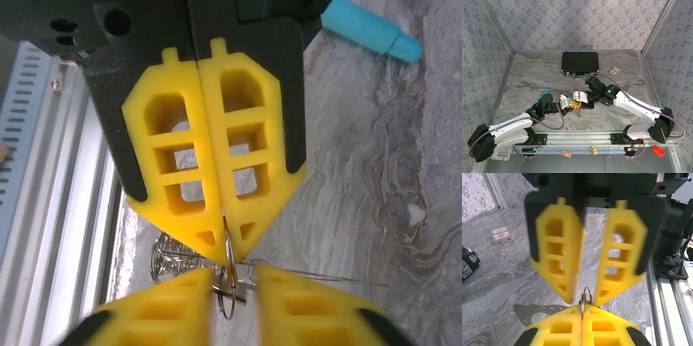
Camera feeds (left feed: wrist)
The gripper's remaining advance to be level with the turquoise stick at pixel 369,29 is 272 millimetres.
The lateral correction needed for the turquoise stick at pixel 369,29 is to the right.
